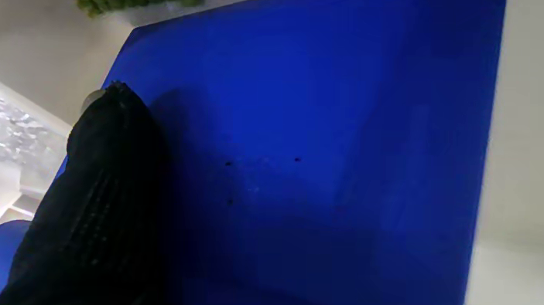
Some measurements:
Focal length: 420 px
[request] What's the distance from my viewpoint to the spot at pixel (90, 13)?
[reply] 5.8 inches
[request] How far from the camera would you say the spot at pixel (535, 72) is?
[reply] 5.3 inches
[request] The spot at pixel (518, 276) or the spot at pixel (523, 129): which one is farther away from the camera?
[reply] the spot at pixel (518, 276)
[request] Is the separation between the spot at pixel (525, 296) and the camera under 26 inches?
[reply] yes
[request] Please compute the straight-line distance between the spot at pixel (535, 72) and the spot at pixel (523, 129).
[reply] 1.4 inches
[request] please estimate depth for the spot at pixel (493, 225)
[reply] 10.0 inches
